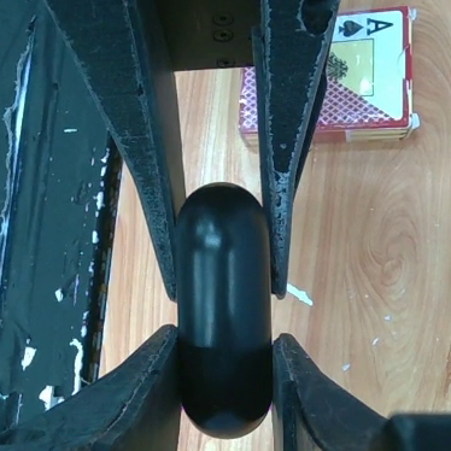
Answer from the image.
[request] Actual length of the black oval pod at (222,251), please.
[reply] At its longest, the black oval pod at (222,251) measures roughly 6.3 cm.
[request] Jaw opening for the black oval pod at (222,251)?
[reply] The real width of the black oval pod at (222,251) is roughly 2.3 cm.
